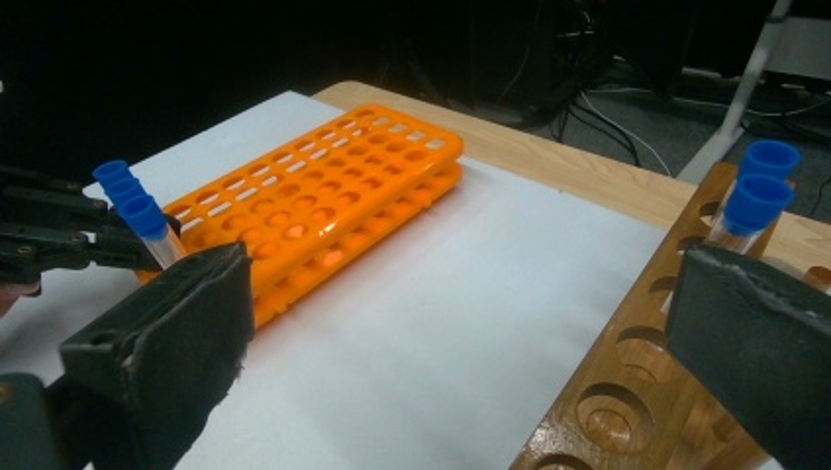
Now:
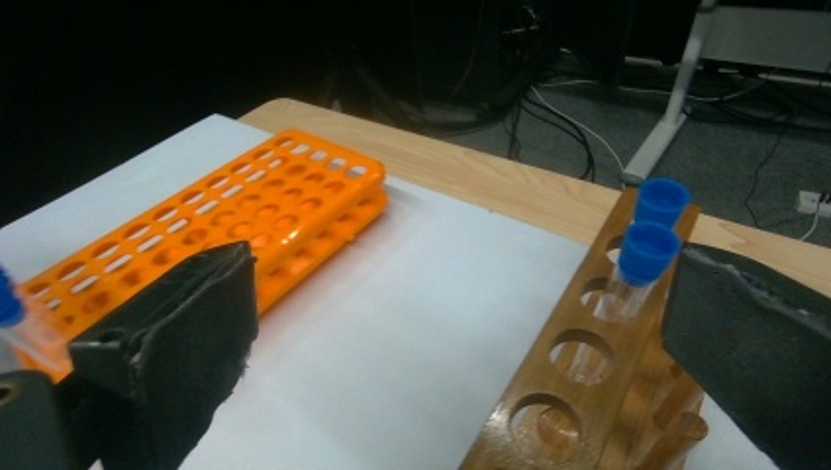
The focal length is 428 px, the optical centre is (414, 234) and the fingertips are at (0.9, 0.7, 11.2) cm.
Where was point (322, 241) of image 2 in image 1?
[401, 206]
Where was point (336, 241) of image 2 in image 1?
[414, 207]
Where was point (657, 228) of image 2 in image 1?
[769, 180]
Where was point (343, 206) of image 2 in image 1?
[424, 174]
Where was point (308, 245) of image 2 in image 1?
[388, 208]
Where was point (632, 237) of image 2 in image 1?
[744, 186]
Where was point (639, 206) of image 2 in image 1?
[747, 164]
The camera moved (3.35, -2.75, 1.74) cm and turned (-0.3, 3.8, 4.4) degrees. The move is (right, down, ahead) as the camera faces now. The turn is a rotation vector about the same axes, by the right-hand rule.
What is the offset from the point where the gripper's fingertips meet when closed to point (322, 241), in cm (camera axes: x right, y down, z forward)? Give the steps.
In image 1: (401, 206)
Lens distortion: small
With the camera's turn undone = (401, 206) rotated by (0.3, -3.8, -4.4) degrees = (370, 206)
Shift in x = 370 - 322 = 48 px
Pixels from centre = 370 - 414 = -44 px
Depth = (focal length * move right - pixels from centre * move ahead) / shift = (428 * 3.35 - (-44) * 1.74) / 48 = (1433.8 - (-76.56)) / 48 = 1510.36 / 48 = 31.5 cm
Right of the camera = (x - centre x) * depth / focal length = (322 - 414) * 31.5 / 428 = -6.8 cm
Down from the camera = (y - centre y) * depth / focal length = (241 - 234) * 31.5 / 428 = 0.5 cm
Offset = (right, down, depth) - fingertips = (-6.8, 0.5, 31.5) - (0.9, 0.7, 11.2) = (-7.7, -0.2, 20.3) cm
Is that point where the fingertips would close? no
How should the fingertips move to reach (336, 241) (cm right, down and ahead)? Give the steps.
In image 1: (414, 207)
Lens distortion: small
With the camera's turn undone = (414, 207) rotated by (0.3, -3.8, -4.4) degrees = (383, 206)
Shift in x = 383 - 336 = 47 px
Pixels from centre = 383 - 414 = -31 px
Depth = (focal length * move right - pixels from centre * move ahead) / shift = (428 * 3.35 - (-31) * 1.74) / 47 = (1433.8 - (-53.94)) / 47 = 1487.74 / 47 = 31.7 cm
Right of the camera = (x - centre x) * depth / focal length = (336 - 414) * 31.7 / 428 = -5.8 cm
Down from the camera = (y - centre y) * depth / focal length = (241 - 234) * 31.7 / 428 = 0.5 cm
Offset = (right, down, depth) - fingertips = (-5.8, 0.5, 31.7) - (0.9, 0.7, 11.2) = (-6.7, -0.2, 20.5) cm
Is that point where the fingertips would close? no
